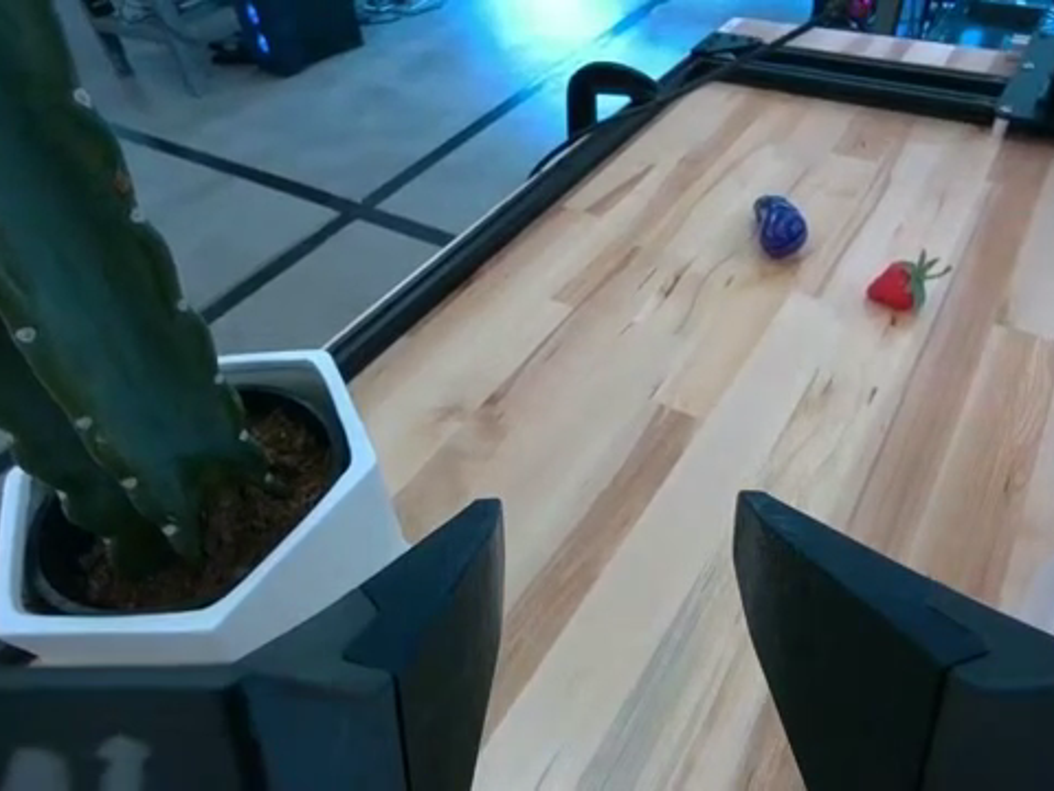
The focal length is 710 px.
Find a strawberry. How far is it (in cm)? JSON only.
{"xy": [896, 288], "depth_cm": 50.3}
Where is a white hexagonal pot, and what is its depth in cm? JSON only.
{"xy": [339, 548], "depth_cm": 25.9}
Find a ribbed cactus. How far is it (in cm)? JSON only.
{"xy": [38, 288], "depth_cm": 17.4}
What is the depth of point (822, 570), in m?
0.078
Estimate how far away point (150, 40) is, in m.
3.336
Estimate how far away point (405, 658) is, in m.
0.060
